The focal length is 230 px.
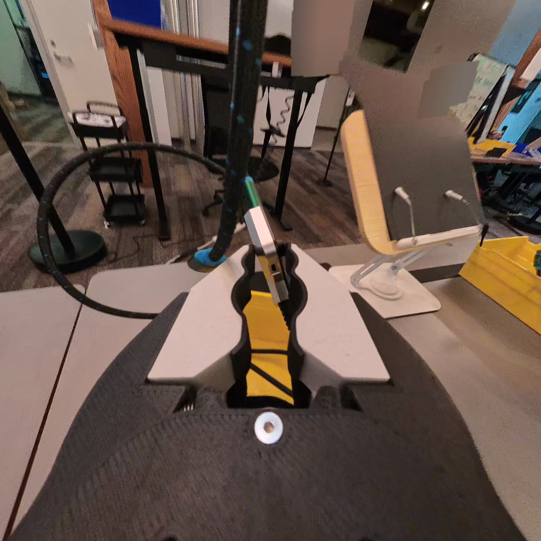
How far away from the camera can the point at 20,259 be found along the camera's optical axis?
4.534ft

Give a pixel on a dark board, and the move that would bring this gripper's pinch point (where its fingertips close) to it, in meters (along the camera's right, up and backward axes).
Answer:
[415,175], offset (0.257, 0.153, -0.251)

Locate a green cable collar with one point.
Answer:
(252, 192)

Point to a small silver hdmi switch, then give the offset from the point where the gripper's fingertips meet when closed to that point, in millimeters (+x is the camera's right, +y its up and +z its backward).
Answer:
[263,234], offset (-4, 5, 22)

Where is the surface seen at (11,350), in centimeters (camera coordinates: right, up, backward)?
(-38.4, -11.8, -33.7)

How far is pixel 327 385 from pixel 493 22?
7663mm

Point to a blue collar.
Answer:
[206,261]

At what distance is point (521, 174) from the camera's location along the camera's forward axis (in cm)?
314.8

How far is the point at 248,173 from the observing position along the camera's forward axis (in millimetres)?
1793

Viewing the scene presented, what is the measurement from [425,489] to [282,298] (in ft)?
0.346

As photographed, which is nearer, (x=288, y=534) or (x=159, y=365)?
(x=288, y=534)

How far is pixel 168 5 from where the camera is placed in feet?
9.237

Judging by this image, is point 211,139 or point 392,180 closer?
point 392,180

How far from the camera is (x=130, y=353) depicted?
0.070m

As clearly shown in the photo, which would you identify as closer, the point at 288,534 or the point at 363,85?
the point at 288,534

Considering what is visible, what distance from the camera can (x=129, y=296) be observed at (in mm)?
428

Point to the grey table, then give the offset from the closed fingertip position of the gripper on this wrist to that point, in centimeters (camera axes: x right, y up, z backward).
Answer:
[88, 322], offset (-30.4, -10.2, -22.6)

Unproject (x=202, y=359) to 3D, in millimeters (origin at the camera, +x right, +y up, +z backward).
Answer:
(-20, -26, -68)

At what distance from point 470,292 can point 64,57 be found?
4177 millimetres

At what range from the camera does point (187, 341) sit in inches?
2.88

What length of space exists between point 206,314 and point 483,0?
26.211ft

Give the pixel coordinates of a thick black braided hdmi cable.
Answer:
(237,117)

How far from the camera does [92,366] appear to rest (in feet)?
1.069
